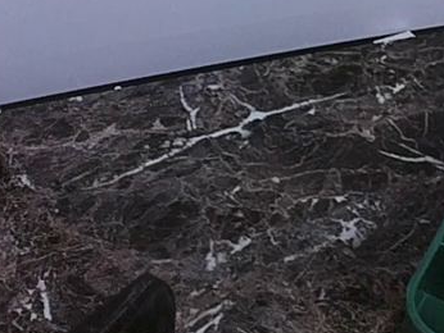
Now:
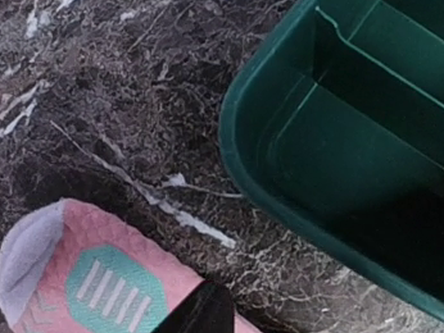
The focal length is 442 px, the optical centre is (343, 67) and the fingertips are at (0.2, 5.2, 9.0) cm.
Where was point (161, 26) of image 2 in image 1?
[315, 265]
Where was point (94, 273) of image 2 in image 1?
out of view
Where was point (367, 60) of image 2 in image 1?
out of view
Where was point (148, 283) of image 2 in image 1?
out of view
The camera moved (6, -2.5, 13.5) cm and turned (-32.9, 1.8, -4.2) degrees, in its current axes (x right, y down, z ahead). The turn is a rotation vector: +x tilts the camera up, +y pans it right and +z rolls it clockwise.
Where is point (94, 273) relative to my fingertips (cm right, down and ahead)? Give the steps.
In image 1: out of view, so can't triangulate
Depth: about 16.7 cm
Right of the camera: about -11.6 cm
Down from the camera: about 9.6 cm
From the fingertips = (right, down, depth) - fingertips = (-11.6, 9.6, 16.7) - (0.2, 5.2, 9.0) = (-11.8, 4.4, 7.7) cm
Would closing now pinch that exact spot? no
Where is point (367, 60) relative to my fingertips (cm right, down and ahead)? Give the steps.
In image 1: out of view, so can't triangulate
Depth: about 16.6 cm
Right of the camera = (x - centre x) * depth / focal length = (367 - 343) * 16.6 / 442 = 0.9 cm
Down from the camera = (y - centre y) * depth / focal length = (60 - 67) * 16.6 / 442 = -0.3 cm
From the fingertips = (right, down, depth) - fingertips = (0.9, -0.3, 16.6) - (0.2, 5.2, 9.0) = (0.7, -5.5, 7.6) cm
Would closing now pinch that exact spot? no
